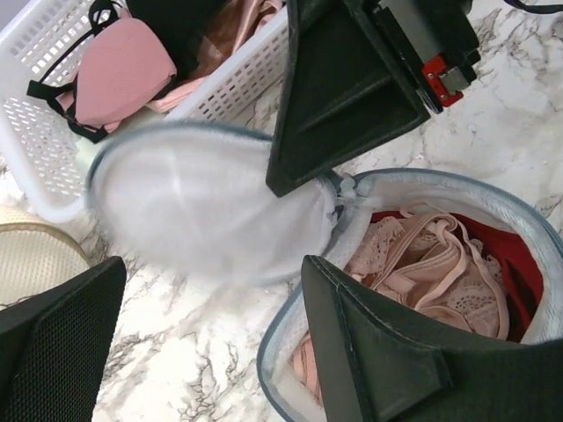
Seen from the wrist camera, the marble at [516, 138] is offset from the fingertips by 24.1 cm right.
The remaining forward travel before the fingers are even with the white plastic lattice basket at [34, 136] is 24.1 cm.
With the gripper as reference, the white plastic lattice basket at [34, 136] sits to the left.
